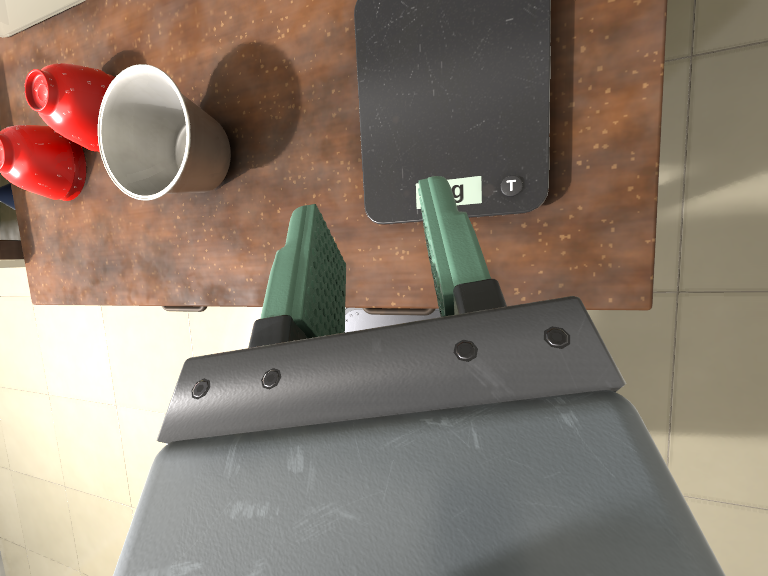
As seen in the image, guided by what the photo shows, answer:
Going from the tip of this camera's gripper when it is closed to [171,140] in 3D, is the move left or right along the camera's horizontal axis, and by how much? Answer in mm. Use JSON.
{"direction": "left", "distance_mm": 269}

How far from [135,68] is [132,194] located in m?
0.125

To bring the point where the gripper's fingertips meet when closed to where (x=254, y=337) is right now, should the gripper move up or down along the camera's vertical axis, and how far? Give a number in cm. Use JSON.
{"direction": "down", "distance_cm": 3.9}

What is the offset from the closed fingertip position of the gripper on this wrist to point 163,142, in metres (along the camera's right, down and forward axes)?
(-0.275, -0.158, 0.254)

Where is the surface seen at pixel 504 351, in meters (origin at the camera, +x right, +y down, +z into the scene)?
(0.024, 0.013, 0.061)

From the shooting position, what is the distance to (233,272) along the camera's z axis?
39.6 cm

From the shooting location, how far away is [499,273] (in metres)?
0.296

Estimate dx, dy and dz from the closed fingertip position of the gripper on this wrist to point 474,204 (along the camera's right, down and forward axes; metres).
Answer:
(0.086, -0.051, 0.150)

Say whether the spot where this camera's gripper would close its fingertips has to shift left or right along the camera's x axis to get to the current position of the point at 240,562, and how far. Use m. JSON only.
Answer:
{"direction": "left", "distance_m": 0.020}

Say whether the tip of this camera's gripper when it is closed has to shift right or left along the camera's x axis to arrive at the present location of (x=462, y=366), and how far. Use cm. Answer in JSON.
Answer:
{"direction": "right", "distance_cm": 1.8}

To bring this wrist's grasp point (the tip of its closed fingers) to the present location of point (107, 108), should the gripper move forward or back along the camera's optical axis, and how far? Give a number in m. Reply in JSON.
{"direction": "forward", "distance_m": 0.201}

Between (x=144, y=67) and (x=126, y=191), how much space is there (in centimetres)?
12.6

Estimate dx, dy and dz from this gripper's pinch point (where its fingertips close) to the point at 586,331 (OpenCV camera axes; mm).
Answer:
(42, 34, -69)

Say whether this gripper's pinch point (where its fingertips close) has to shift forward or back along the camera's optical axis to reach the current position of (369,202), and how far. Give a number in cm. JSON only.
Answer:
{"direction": "forward", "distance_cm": 18.0}

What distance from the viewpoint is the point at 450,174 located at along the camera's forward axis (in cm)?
28.2

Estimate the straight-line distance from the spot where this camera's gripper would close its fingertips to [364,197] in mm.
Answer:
194

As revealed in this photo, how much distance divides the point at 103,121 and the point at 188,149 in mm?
127

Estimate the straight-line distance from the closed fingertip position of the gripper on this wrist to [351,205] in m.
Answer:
0.218

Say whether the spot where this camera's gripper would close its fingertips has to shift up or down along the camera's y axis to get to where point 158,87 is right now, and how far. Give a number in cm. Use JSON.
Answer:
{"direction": "up", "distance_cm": 19.1}

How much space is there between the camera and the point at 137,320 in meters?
1.518
